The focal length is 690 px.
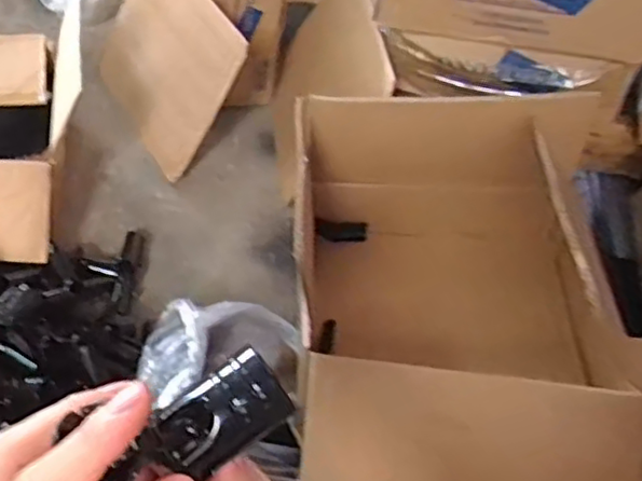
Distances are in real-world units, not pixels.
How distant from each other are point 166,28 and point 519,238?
58.5 cm

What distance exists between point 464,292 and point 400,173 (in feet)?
0.60

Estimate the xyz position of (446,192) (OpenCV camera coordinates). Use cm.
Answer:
(14.2, -6.1, 91.6)

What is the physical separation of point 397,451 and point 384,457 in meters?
0.01

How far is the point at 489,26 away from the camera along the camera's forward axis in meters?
0.93

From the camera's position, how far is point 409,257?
38.66 inches

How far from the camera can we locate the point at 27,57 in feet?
3.22

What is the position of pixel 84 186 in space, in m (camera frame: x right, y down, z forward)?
(-0.376, -0.087, 1.035)

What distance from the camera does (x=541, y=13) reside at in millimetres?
911

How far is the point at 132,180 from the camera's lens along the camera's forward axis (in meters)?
1.05

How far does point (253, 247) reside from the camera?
3.330 feet

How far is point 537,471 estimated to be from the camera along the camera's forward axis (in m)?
0.72

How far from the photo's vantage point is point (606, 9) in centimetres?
88.1

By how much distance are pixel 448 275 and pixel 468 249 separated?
48 mm

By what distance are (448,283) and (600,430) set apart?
0.965ft

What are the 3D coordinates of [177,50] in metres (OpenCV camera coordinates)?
(-0.224, -0.293, 1.029)

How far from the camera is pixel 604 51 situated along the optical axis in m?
0.94
